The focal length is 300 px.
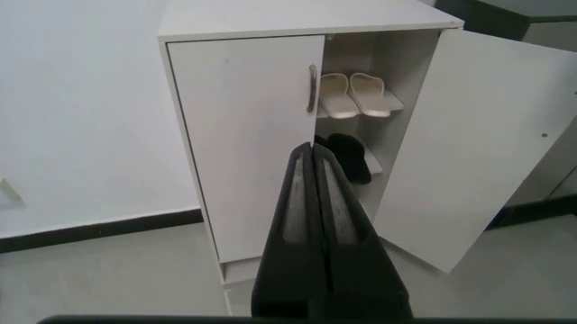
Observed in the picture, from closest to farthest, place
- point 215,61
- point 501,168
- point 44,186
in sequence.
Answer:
point 215,61, point 501,168, point 44,186

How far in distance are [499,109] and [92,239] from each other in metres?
1.22

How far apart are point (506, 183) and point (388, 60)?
0.38 m

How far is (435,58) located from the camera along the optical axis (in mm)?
553

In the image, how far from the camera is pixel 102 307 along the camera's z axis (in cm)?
86.6

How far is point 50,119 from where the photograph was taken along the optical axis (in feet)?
2.40

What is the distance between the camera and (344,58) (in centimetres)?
80.8

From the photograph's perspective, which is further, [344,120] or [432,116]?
[344,120]

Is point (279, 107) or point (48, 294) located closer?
point (279, 107)

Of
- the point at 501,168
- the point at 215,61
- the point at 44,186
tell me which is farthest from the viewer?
the point at 44,186

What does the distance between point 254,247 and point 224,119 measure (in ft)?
1.39

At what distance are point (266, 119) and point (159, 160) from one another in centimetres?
48.8

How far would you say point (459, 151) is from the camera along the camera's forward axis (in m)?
0.62

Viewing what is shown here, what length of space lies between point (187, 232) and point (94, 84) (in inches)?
22.44

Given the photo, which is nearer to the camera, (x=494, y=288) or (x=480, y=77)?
(x=480, y=77)

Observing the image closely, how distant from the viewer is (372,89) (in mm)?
701

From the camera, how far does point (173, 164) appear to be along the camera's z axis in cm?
90.2

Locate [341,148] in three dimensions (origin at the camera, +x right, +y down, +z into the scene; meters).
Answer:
(0.157, -0.047, 0.856)

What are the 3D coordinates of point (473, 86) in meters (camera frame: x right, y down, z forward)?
(0.347, -0.145, 0.545)

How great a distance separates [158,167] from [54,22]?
1.402 feet

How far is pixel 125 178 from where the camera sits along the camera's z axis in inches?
35.44

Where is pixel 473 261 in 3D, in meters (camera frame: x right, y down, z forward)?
(0.659, 0.341, 1.034)

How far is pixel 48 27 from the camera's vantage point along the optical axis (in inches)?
24.05
